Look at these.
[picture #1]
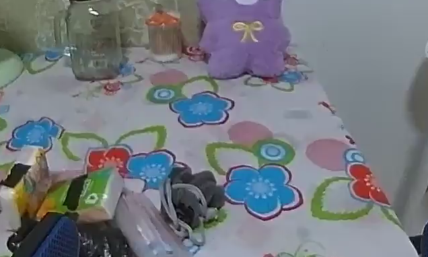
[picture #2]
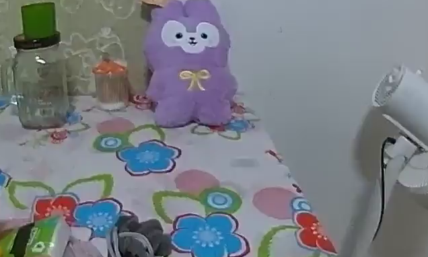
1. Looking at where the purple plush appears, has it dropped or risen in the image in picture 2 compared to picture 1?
dropped
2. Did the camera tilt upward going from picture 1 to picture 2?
yes
